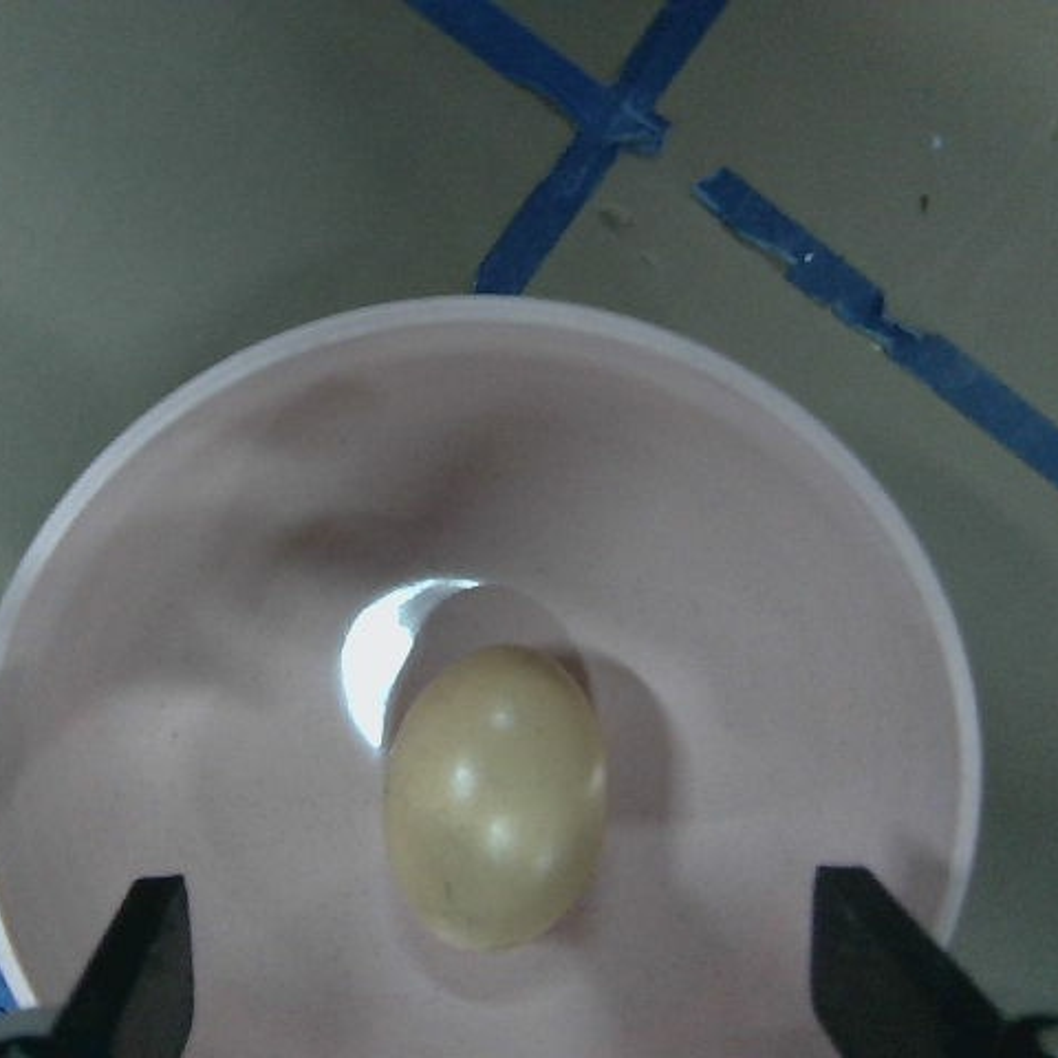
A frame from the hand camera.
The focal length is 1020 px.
> What's the egg's width (centimeters)?
Close to 4.1 centimeters.
> How far is the egg from where the picture was taken (centimeters)?
Approximately 18.2 centimeters.
